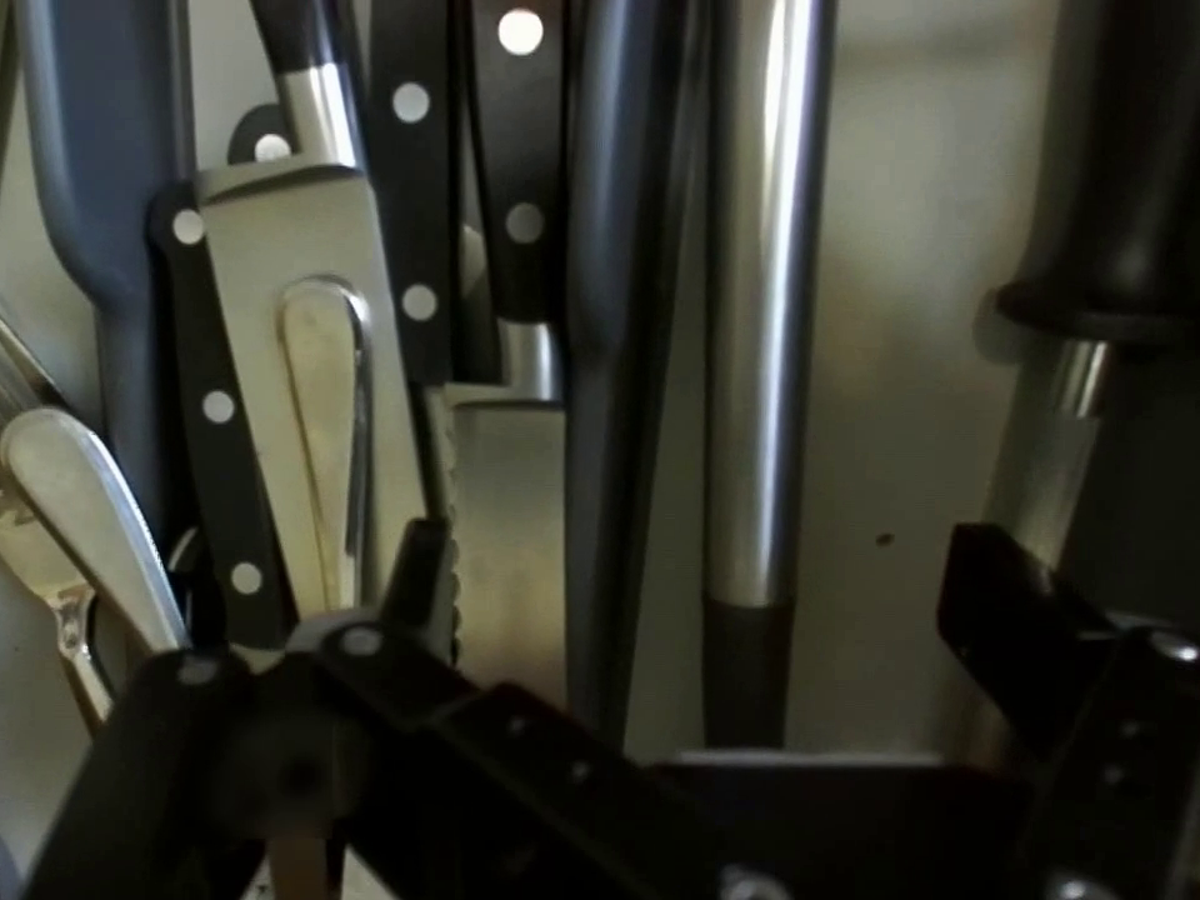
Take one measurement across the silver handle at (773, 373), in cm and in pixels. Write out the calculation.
Actual size ≈ 1.8 cm
Edge pixels: (710, 371), (809, 375)
Apparent size = sqrt((809 - 710)^2 + (375 - 371)^2) = 99 px
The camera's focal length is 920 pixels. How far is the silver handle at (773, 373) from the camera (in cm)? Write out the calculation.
Depth = focal length * actual size / apparent size = 920 * 1.8 / 99 = 16.7 cm
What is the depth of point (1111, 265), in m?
0.162
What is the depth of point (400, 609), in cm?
12.6
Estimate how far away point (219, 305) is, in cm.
19.8
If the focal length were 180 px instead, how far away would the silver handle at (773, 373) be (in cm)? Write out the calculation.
Depth = focal length * actual size / apparent size = 180 * 1.8 / 99 = 3.3 cm
